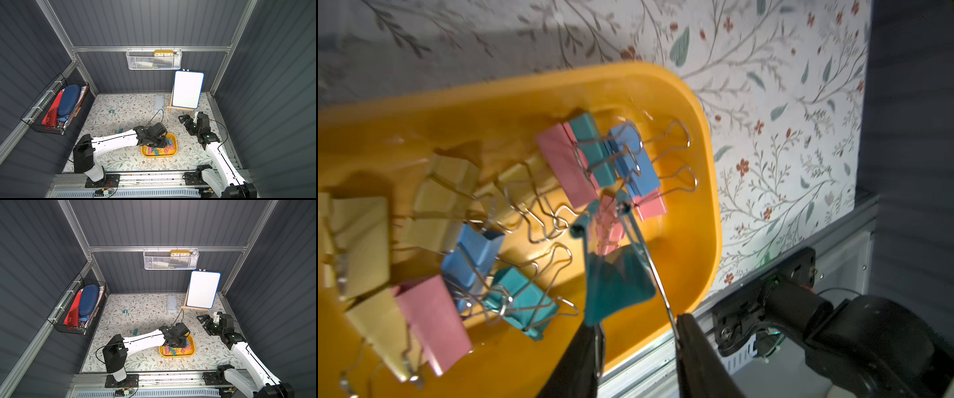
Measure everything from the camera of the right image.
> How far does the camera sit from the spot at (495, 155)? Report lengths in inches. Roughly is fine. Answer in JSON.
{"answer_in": 6}
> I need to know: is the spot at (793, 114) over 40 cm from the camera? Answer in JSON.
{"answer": false}
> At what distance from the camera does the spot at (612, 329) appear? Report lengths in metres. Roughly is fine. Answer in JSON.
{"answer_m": 0.16}
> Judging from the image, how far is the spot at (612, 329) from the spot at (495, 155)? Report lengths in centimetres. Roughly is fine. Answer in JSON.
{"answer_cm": 14}
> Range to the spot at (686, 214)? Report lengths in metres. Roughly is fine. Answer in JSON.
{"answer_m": 0.18}
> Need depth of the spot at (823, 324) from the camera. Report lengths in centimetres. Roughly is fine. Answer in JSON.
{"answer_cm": 24}
